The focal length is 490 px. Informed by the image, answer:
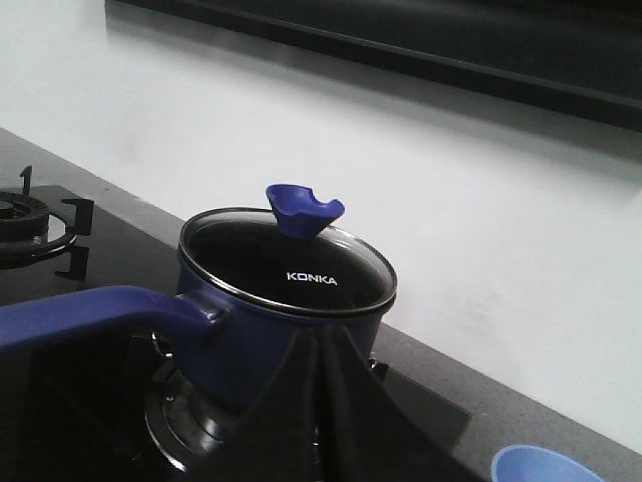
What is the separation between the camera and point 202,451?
35.9 centimetres

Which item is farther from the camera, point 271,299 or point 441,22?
point 441,22

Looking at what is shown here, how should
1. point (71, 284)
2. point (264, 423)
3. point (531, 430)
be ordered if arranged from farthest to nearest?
1. point (71, 284)
2. point (531, 430)
3. point (264, 423)

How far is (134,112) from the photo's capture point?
84.2cm

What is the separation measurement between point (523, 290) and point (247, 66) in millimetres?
471

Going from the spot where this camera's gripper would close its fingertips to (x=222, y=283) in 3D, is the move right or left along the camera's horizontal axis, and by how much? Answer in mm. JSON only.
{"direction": "left", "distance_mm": 66}

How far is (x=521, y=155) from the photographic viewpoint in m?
0.52

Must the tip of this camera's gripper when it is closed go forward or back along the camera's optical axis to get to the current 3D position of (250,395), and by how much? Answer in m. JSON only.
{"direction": "forward", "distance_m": 0.206}

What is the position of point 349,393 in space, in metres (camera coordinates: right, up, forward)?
(0.004, -0.027, 0.083)

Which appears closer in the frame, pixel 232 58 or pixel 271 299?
pixel 271 299

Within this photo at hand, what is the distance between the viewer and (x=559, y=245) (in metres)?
0.52

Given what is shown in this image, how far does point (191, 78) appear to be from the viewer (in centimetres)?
76.1

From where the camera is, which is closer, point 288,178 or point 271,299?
point 271,299

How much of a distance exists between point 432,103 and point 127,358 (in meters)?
0.41

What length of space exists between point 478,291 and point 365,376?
514 millimetres

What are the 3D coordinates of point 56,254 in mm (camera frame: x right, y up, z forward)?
(-321, -29, 594)

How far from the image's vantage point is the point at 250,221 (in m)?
0.41

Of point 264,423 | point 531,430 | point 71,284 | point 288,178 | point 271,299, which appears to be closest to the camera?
point 264,423

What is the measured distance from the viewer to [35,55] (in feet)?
3.17

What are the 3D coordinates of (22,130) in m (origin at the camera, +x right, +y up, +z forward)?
(-0.627, 0.208, 1.029)

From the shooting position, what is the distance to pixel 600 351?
1.682 feet

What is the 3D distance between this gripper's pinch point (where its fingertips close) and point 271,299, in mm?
192

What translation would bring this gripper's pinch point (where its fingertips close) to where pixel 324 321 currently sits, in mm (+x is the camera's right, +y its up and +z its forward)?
(-1, -26, 191)

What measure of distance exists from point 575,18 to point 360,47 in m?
0.23

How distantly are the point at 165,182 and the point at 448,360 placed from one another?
53.9 cm

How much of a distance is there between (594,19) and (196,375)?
45.2 cm

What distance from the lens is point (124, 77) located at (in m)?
0.84
